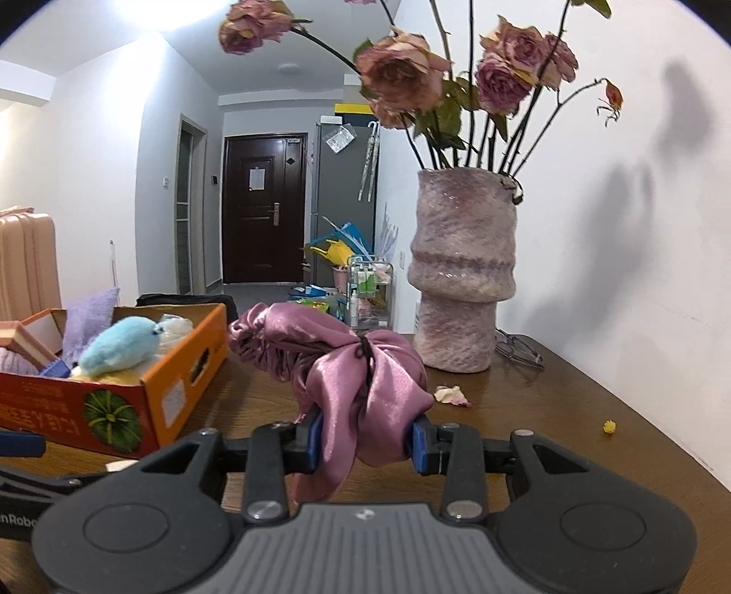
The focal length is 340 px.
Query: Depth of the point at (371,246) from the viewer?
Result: 111.9 inches.
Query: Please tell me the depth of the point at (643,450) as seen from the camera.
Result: 9.1 inches.
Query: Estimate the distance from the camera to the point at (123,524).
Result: 1.6 inches.
